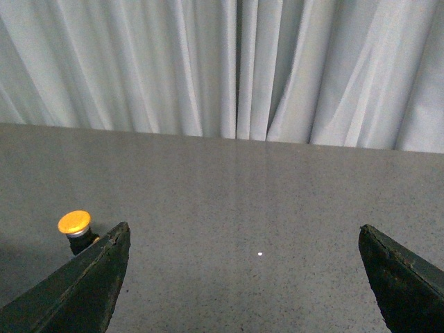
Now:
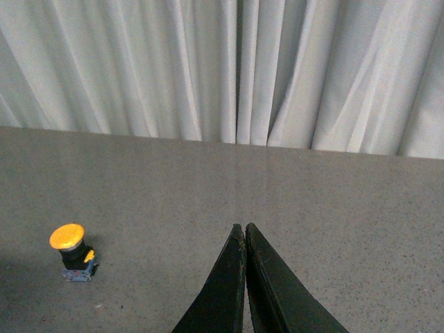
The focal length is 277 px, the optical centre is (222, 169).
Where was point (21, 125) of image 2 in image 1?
[25, 121]
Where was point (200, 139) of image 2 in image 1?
[200, 134]
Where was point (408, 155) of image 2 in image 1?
[404, 149]
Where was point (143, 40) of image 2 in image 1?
[145, 38]
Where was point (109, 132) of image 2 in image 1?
[111, 128]
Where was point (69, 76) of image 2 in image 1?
[73, 73]
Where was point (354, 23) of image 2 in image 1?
[350, 20]
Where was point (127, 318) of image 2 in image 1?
[133, 300]
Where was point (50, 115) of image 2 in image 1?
[53, 112]
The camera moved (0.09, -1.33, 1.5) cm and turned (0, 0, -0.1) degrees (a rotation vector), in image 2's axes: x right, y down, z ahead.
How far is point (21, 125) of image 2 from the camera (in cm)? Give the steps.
Same point in image 1: (25, 121)
Lens distortion: small
Corrected for the turn = (25, 121) rotated by (0, 0, 0.1) degrees = (25, 121)
Shift in x = 25 − 21 = 4 px, too small to triangulate
Depth ≈ 80.5 cm
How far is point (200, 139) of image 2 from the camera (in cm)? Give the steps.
Same point in image 1: (200, 134)
Lens distortion: small
Corrected for the turn = (200, 134) rotated by (0, 0, 0.1) degrees = (200, 134)
Shift in y = 134 − 139 = -5 px, too small to triangulate
Depth ≈ 70.7 cm
